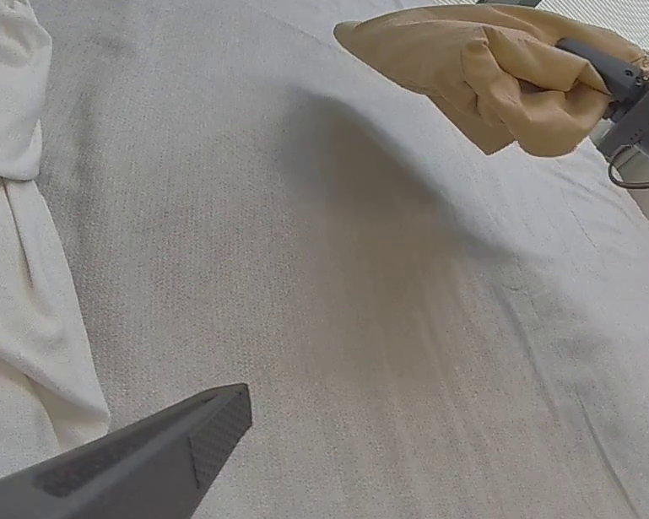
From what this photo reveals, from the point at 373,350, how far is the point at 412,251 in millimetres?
108

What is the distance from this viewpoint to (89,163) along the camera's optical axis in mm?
244

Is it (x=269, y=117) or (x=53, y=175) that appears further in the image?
(x=269, y=117)

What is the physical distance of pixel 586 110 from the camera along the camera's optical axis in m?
0.251

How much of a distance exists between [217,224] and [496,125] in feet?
0.621

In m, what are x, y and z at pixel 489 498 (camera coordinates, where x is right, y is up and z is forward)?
(0.096, -0.158, 0.257)

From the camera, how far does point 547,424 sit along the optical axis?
32.2cm

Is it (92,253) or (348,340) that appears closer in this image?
(92,253)

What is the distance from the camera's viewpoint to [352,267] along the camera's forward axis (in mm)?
316

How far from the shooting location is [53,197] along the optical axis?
22.3cm

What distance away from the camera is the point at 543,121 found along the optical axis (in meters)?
0.238

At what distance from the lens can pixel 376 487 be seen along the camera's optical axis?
230mm

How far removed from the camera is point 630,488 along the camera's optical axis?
0.317 meters

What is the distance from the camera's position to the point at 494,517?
24.9 centimetres

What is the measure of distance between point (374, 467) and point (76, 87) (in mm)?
289

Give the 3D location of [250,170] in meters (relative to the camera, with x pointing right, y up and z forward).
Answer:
(-0.054, 0.062, 0.314)

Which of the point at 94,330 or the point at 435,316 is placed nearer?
the point at 94,330

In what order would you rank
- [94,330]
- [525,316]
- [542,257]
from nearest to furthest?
1. [94,330]
2. [525,316]
3. [542,257]

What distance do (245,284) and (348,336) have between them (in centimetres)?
7.1

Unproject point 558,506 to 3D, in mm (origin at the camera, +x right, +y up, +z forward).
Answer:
(157, -190, 275)

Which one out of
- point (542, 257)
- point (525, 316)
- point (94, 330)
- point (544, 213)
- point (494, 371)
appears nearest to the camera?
point (94, 330)

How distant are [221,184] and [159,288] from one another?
3.47 inches

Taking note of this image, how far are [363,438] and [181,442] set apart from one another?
182 mm
